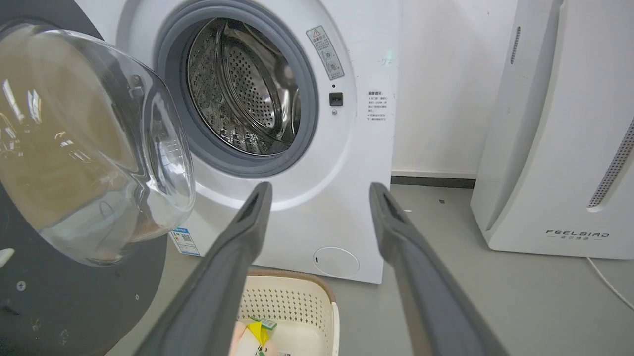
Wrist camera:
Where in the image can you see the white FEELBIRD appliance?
(569, 149)
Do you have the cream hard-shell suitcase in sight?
Nope.
